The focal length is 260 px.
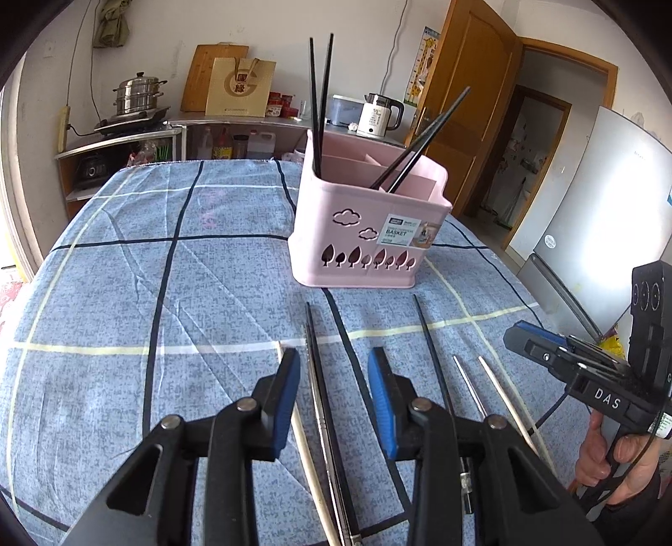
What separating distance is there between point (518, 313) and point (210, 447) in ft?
1.34

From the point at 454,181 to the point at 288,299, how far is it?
177.4 centimetres

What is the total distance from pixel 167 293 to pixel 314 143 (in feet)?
0.62

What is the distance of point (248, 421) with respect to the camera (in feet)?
0.23

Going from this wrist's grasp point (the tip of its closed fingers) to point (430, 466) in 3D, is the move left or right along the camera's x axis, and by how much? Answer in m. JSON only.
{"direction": "right", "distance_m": 0.025}

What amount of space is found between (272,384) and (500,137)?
11.585 feet

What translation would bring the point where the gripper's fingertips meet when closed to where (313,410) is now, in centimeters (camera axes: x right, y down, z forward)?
(-1.3, 5.1, 3.6)

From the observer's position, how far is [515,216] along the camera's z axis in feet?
10.26

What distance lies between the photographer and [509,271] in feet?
1.33

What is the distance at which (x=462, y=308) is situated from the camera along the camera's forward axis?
294 millimetres

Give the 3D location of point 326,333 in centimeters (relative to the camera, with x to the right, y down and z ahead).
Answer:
(-0.5, 3.9, 22.2)

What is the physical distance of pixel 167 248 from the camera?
0.817 ft

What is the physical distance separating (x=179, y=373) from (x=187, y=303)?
0.228ft

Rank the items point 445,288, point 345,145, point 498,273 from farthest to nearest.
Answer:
1. point 498,273
2. point 445,288
3. point 345,145

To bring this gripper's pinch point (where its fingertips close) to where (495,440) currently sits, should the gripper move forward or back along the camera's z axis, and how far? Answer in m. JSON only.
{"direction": "back", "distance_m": 0.075}

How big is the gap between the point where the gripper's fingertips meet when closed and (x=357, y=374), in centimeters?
7.7

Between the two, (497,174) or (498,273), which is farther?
(497,174)

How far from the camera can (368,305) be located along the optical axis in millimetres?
258

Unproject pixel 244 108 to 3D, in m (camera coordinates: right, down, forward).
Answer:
(-0.435, -0.894, 0.997)

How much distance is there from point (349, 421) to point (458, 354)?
0.455 feet

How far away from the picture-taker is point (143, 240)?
24.9 centimetres

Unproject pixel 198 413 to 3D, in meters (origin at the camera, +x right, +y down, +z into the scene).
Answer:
(-0.090, 0.084, 0.142)

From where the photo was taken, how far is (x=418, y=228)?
0.24m

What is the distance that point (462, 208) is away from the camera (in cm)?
182.2

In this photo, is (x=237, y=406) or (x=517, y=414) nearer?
(x=237, y=406)

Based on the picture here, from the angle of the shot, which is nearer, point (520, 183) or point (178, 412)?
point (178, 412)

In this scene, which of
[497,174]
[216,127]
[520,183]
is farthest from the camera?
[520,183]
